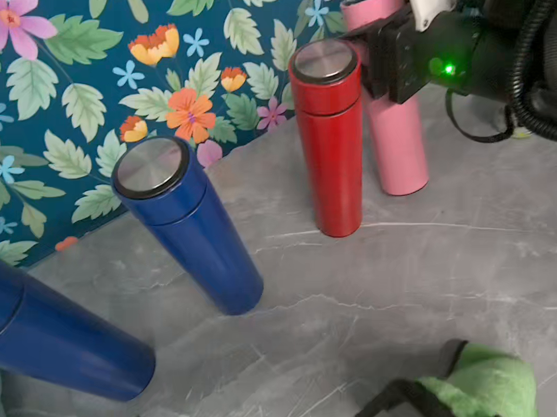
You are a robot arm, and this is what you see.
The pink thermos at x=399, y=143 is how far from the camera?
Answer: 408 millimetres
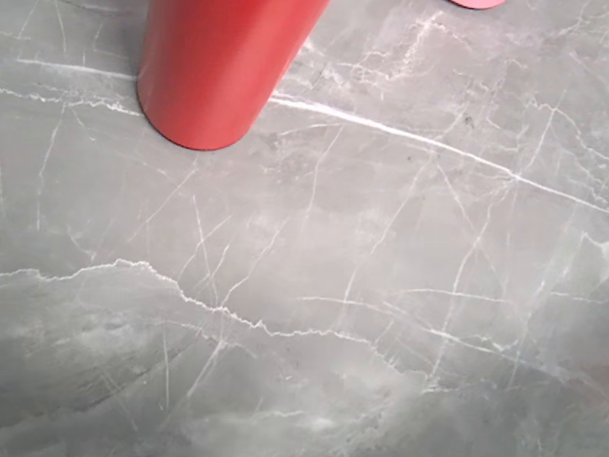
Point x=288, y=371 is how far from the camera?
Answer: 260 millimetres
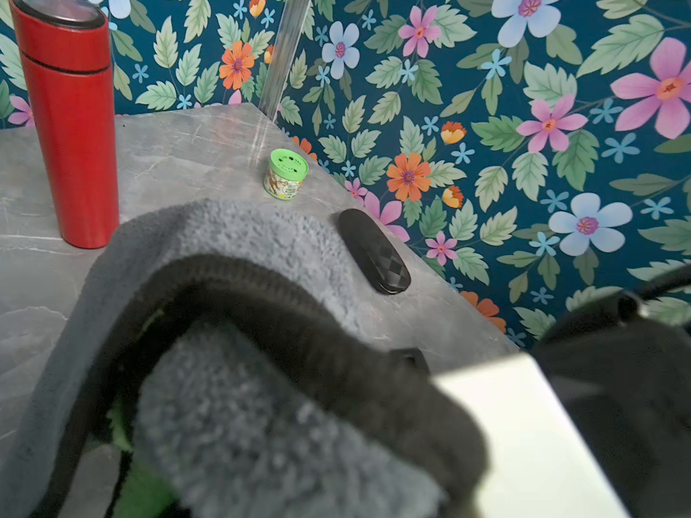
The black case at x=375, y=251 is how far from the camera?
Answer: 511 millimetres
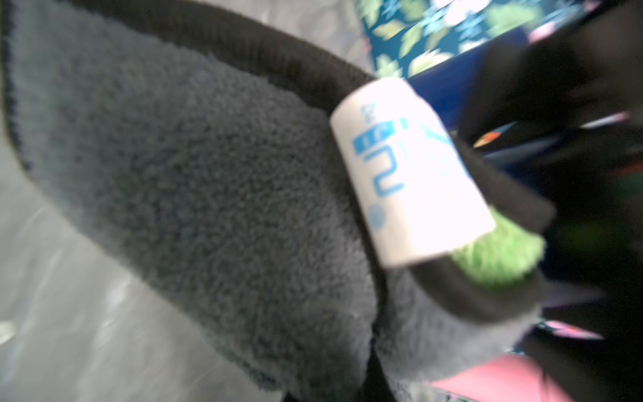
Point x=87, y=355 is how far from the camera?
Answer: 117 millimetres
